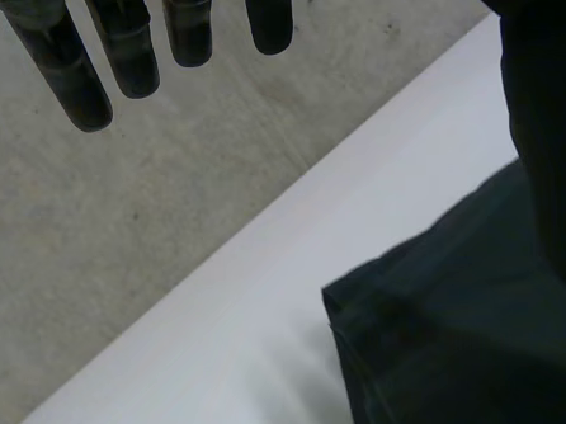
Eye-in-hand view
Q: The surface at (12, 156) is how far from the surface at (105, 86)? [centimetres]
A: roughly 13.1 cm
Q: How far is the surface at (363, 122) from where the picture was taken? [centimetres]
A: roughly 69.5 cm
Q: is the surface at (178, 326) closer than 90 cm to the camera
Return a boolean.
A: true
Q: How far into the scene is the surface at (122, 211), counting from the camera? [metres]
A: roughly 0.608 m
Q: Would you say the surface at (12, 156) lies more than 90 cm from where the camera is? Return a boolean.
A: false
